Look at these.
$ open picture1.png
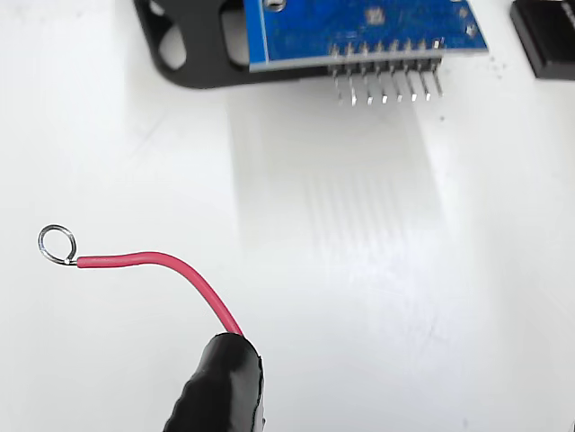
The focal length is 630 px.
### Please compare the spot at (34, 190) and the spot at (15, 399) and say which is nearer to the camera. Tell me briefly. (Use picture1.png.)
The spot at (15, 399) is closer.

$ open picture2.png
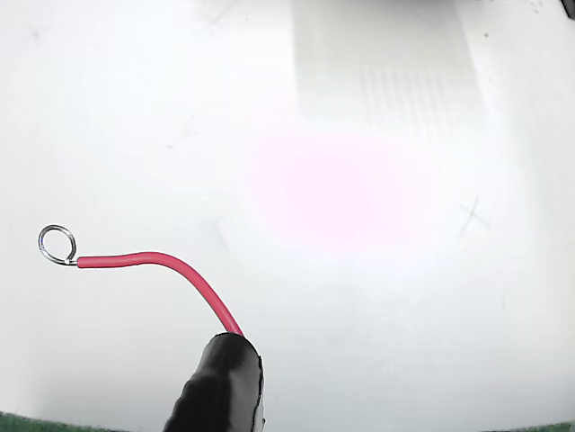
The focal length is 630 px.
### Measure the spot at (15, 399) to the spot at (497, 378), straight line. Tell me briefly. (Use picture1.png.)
Roughly 19 cm in a straight line.

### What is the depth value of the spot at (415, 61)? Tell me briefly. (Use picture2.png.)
Close to 29 cm.

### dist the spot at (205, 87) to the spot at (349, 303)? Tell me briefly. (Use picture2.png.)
Looks like 12 cm.

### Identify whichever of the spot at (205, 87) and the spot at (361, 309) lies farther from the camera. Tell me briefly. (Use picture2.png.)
The spot at (205, 87) is further away.

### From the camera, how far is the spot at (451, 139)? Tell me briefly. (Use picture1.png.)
The depth is 27 cm.

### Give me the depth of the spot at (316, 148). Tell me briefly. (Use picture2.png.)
26 cm, roughly.

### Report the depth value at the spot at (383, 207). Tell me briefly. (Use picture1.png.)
The spot at (383, 207) sits about 25 cm away.

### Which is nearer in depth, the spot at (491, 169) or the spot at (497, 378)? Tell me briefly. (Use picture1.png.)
The nearer one is the spot at (497, 378).

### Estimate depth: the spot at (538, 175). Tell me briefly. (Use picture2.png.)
27 cm, roughly.

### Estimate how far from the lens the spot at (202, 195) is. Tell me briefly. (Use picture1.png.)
It's roughly 26 cm from the lens.

